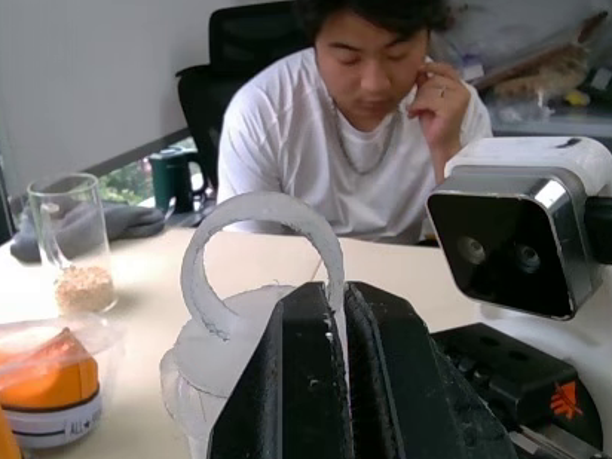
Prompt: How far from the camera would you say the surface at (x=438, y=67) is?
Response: The surface at (x=438, y=67) sits about 89.3 centimeters away.

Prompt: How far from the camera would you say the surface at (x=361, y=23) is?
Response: The surface at (x=361, y=23) sits about 77.9 centimeters away.

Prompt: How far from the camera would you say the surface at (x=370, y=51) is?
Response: The surface at (x=370, y=51) sits about 79.5 centimeters away.

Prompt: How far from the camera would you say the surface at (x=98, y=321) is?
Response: The surface at (x=98, y=321) sits about 41.5 centimeters away.

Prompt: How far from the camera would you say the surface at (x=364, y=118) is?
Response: The surface at (x=364, y=118) sits about 92.3 centimeters away.

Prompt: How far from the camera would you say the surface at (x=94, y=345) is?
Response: The surface at (x=94, y=345) sits about 39.6 centimeters away.

